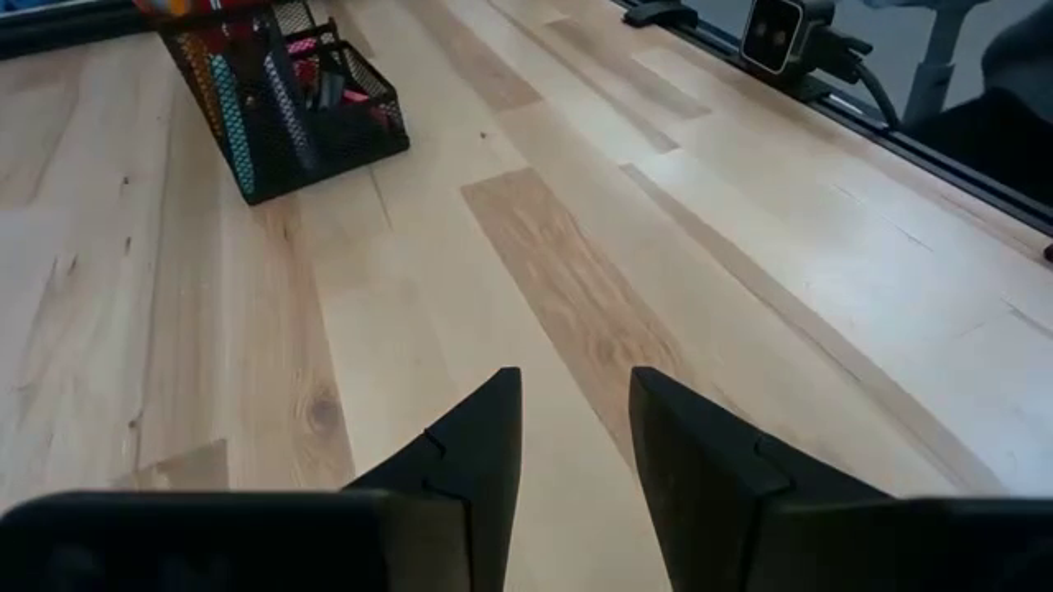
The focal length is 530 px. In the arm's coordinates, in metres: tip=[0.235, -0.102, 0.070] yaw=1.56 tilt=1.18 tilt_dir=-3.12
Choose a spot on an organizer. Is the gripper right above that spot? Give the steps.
Organizer: at (282, 99)
Going straight down, the gripper lands at: (581, 556)
Gap right in the image ≈ -0.152 m
Gap up in the image ≈ 0.227 m
Image right, in the arm's axes = (cos(yaw), sin(yaw)) = (cos(1.56), sin(1.56)) = (0.011, 1.000)
Image up, in the arm's axes = (-sin(yaw), cos(yaw)) = (-1.000, 0.011)
Move = gap right × image right + gap up × image up = -0.152 × (0.011, 1.000) + 0.227 × (-1.000, 0.011) = (-0.229, -0.150) m
Goal = tip + move = (0.235, -0.102) + (-0.229, -0.150) = (0.006, -0.252) m
Distance to move = √((-0.229)² + (-0.150)²) = 0.274 m
Lined up (within 0.02 m)? 0.274 ≥ 0.02, so no
